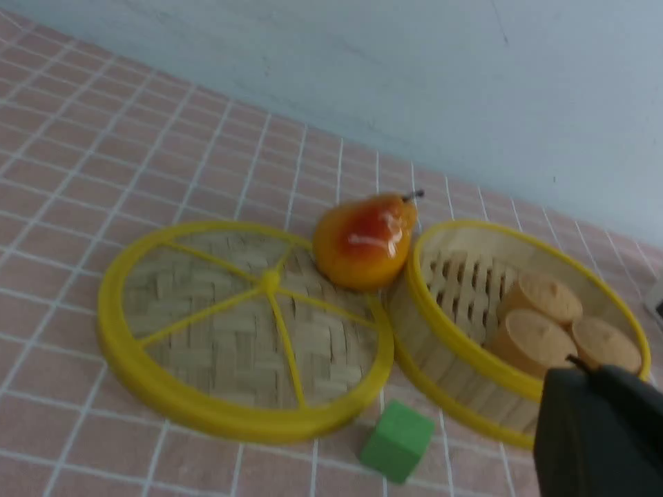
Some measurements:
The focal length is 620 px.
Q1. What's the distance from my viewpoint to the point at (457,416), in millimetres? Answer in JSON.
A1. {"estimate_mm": 475}

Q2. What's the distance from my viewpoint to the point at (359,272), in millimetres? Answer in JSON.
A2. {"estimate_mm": 487}

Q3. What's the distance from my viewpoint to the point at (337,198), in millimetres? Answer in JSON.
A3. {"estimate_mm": 677}

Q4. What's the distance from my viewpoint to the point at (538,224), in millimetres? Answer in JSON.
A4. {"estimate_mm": 803}

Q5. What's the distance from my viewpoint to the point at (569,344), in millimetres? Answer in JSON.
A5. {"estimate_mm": 485}

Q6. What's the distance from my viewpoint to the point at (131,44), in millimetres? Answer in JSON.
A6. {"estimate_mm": 754}

